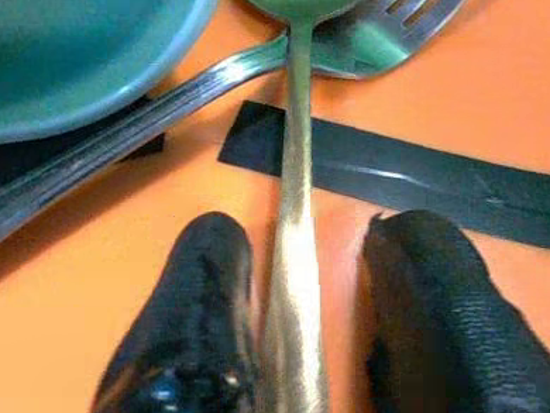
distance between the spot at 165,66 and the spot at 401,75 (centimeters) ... 6
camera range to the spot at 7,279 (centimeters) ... 11
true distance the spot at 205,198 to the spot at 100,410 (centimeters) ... 6
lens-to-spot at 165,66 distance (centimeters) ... 11
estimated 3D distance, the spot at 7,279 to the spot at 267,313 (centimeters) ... 5
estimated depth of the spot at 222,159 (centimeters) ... 12
